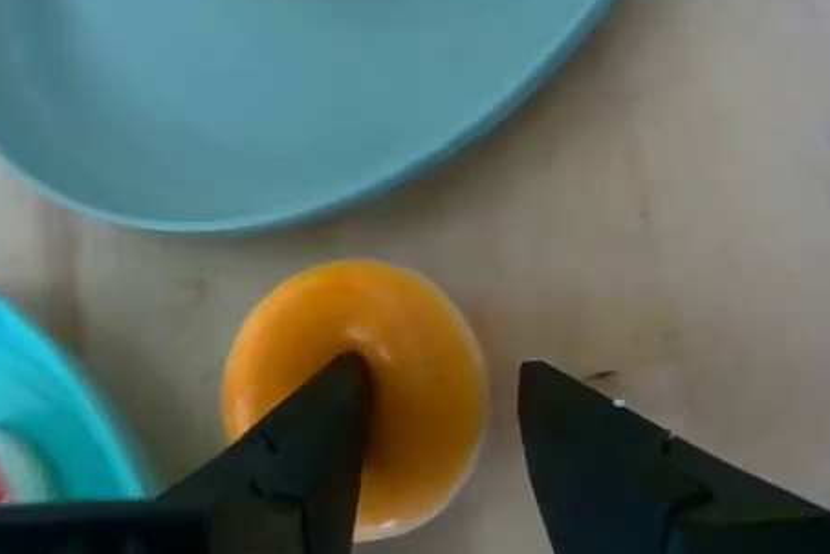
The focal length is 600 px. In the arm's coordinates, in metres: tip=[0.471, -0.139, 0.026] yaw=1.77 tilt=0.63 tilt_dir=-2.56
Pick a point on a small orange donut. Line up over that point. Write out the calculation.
Small orange donut: at (420, 378)
Where the gripper would land: (450, 387)
Offset right in the image ≈ -0.003 m
Offset up in the image ≈ 0.001 m
Image right, in the arm's axes = (cos(yaw), sin(yaw)) = (cos(1.77), sin(1.77)) = (-0.198, 0.980)
Image up, in the arm's axes = (-sin(yaw), cos(yaw)) = (-0.980, -0.198)
Move = offset right * image right + offset up * image up = -0.003 * (-0.198, 0.980) + 0.001 * (-0.980, -0.198) = (0.000, -0.003) m
Target = tip + move = (0.471, -0.139) + (0.000, -0.003) = (0.471, -0.142) m
Length of the move = sqrt(0.000^2 + (-0.003)^2) = 0.003 m
Already lined up (within 0.02 m)? 0.003 < 0.02, so yes
